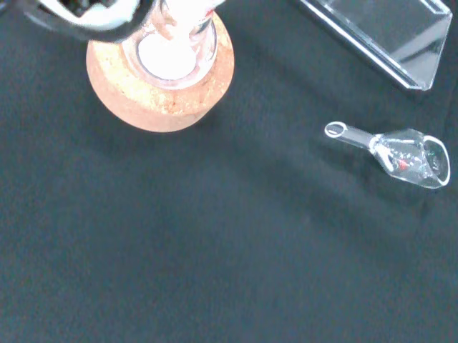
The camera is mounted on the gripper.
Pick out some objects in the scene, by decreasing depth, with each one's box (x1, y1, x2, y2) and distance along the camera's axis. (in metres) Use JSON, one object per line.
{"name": "clear plastic tray", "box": [300, 0, 452, 91], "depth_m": 0.361}
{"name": "clear glass flask", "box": [324, 121, 450, 189], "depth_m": 0.305}
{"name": "clear glass flask", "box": [122, 0, 224, 89], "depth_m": 0.225}
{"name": "round cork stand", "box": [87, 14, 235, 132], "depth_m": 0.224}

